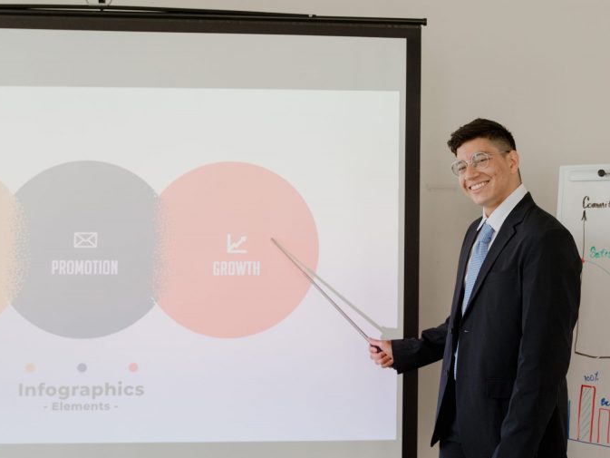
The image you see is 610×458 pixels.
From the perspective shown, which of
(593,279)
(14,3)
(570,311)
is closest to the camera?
(570,311)

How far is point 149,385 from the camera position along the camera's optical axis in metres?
1.91

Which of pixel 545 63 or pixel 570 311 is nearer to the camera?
pixel 570 311

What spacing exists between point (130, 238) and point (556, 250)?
1.43 meters

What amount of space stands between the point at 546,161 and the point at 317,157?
979 millimetres

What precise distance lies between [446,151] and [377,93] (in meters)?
0.45

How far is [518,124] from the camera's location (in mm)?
2197

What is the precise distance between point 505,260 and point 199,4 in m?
1.65

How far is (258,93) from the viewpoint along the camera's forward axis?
196 centimetres

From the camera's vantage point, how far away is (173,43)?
1.96 meters

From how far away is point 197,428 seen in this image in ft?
6.25

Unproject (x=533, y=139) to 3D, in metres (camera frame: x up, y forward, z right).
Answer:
(0.37, 2.19, 0.96)

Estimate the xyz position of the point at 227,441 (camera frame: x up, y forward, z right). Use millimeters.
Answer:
(-764, 1905, -280)

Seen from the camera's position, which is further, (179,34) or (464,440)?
(179,34)

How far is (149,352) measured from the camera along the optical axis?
6.31ft

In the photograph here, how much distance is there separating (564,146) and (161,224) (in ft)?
5.41

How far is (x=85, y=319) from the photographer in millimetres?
1930

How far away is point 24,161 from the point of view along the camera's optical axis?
6.41 feet

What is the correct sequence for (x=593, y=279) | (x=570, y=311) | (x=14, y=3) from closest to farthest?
(x=570, y=311), (x=593, y=279), (x=14, y=3)

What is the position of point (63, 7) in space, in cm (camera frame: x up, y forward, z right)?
(81, 197, -88)

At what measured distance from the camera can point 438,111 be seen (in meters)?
2.22

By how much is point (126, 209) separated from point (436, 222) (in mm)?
1244
